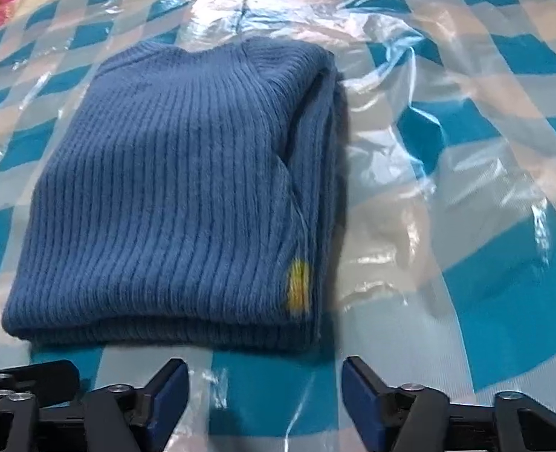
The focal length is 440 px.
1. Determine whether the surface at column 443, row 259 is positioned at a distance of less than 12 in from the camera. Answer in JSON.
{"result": true}
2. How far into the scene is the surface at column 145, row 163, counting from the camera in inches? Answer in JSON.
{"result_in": 8.8}
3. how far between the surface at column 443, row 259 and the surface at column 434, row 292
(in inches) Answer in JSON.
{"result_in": 0.6}
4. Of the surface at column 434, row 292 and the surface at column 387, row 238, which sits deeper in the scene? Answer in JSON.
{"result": "surface at column 387, row 238"}
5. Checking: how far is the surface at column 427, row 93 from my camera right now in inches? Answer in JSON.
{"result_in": 10.0}
